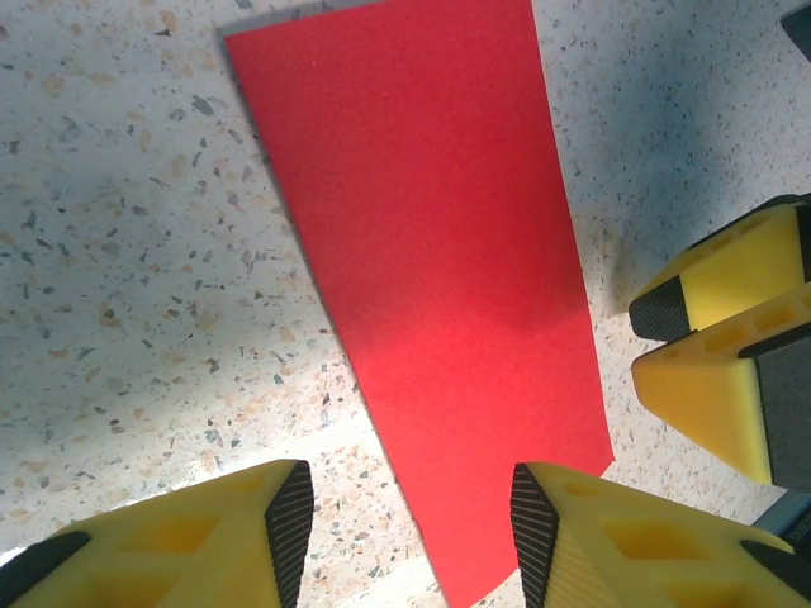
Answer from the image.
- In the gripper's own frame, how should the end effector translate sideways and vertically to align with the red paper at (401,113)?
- Left by 0.4 cm, then up by 5.7 cm.
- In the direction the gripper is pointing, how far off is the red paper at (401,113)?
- 8.1 cm.
